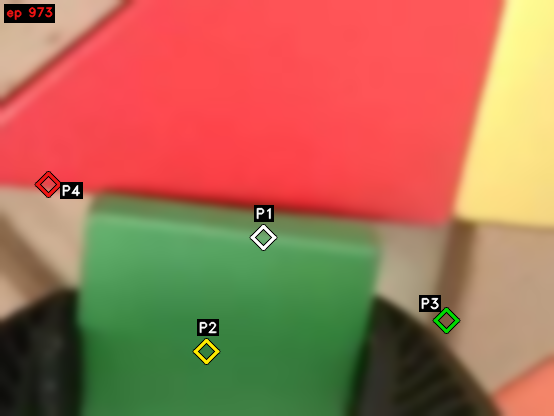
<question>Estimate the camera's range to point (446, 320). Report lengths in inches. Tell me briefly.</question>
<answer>Point (446, 320) has a depth from the camera of 5.6 inches.</answer>
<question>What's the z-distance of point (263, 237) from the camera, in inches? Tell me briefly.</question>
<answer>Looking through the camera, point (263, 237) is about 4.4 inches away.</answer>
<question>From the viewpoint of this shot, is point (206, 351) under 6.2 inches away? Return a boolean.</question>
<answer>true</answer>
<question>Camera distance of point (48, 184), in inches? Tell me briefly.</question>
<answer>Along the camera's viewing axis, point (48, 184) is 4.9 inches out.</answer>
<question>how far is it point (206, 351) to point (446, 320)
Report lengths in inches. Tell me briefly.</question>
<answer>A straight line from point (206, 351) to point (446, 320) would be 1.7 inches long.</answer>
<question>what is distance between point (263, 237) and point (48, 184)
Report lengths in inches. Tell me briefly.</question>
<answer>The direct distance between point (263, 237) and point (48, 184) works out to 1.3 inches.</answer>
